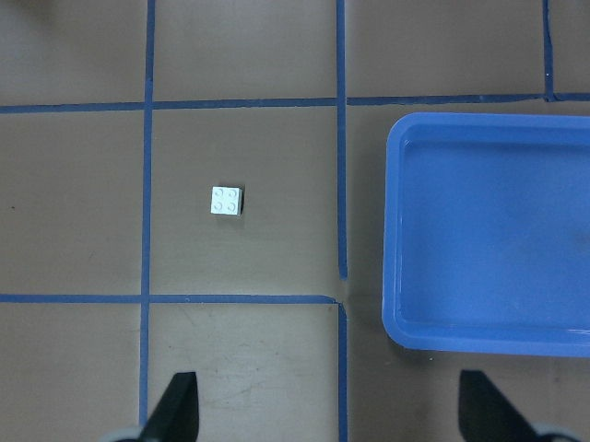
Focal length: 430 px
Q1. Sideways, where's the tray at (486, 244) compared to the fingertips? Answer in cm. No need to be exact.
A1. Right: 21 cm

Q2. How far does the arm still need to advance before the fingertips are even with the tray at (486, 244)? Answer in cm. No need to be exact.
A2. 34 cm

